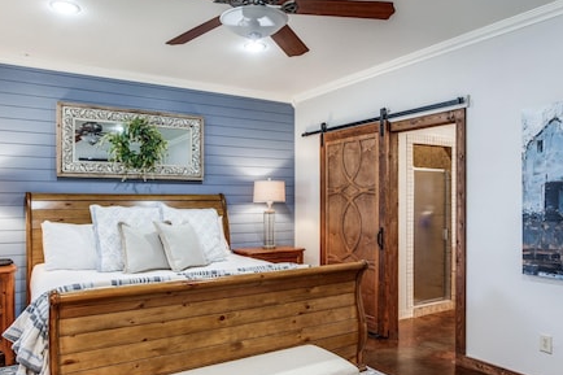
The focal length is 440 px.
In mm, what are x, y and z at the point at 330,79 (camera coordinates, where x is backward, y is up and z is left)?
(-4807, 1151, -517)

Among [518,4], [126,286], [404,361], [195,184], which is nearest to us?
[126,286]

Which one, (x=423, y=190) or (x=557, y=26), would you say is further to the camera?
(x=423, y=190)

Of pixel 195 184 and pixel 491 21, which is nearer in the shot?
pixel 491 21

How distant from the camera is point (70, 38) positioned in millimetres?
3488

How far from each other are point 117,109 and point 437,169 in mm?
3741

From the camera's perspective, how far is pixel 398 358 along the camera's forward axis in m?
3.71

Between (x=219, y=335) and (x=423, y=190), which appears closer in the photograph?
(x=219, y=335)

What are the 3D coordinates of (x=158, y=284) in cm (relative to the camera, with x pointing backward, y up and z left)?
(-221, -49, 62)

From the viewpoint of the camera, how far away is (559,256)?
116 inches

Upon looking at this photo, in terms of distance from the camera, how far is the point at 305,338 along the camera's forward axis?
9.27 ft

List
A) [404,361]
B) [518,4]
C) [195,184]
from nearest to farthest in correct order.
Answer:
[518,4] → [404,361] → [195,184]

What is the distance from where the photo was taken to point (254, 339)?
8.57ft

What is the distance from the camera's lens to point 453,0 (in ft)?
9.70

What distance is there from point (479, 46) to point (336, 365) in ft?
8.69

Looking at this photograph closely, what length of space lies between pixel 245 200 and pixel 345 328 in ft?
8.13

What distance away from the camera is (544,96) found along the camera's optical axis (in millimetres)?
3105

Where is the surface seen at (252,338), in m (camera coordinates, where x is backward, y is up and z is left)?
(-2.60, -0.90, 0.18)

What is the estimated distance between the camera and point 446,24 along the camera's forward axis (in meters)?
3.33

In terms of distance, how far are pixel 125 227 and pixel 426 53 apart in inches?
114

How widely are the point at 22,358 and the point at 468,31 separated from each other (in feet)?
12.0

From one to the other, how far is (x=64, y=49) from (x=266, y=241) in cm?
286

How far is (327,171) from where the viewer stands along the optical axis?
5019 millimetres
